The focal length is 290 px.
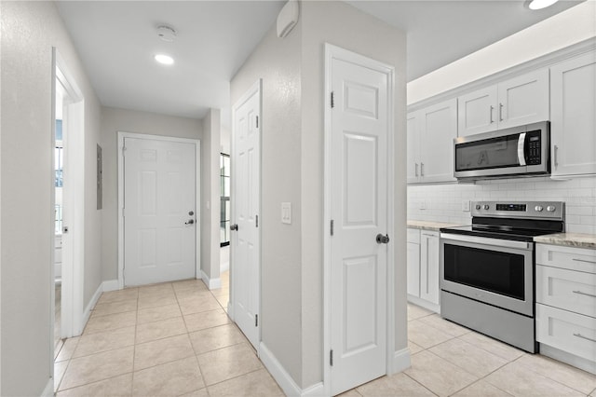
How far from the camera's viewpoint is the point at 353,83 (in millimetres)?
1892

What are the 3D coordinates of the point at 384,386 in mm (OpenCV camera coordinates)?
(574, 1250, 1922)

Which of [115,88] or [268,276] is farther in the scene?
[115,88]

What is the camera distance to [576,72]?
2.30m

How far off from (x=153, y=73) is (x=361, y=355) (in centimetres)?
317

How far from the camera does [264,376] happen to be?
6.68 feet

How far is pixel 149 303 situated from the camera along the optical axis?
11.4ft

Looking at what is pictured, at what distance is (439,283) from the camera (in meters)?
3.01

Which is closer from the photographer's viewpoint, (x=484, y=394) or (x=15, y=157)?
(x=15, y=157)

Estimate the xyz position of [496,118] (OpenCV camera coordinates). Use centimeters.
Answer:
(194, -78, 282)

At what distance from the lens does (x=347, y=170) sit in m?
1.87

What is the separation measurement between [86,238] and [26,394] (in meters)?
1.68

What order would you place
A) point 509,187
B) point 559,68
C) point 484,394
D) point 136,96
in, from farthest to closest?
point 136,96 > point 509,187 > point 559,68 > point 484,394

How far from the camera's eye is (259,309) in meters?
2.28

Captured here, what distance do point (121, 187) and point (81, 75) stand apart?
171cm

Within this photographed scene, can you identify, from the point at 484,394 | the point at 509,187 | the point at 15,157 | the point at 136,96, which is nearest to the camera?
the point at 15,157

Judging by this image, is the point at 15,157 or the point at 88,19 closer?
the point at 15,157

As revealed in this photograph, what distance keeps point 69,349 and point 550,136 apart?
14.6 feet

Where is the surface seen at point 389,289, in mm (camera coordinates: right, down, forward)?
(650, 643, 2043)

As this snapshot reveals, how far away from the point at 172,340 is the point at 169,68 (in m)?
2.56

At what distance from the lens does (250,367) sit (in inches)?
84.4

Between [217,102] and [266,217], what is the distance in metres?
2.30

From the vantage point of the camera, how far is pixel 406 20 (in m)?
2.05
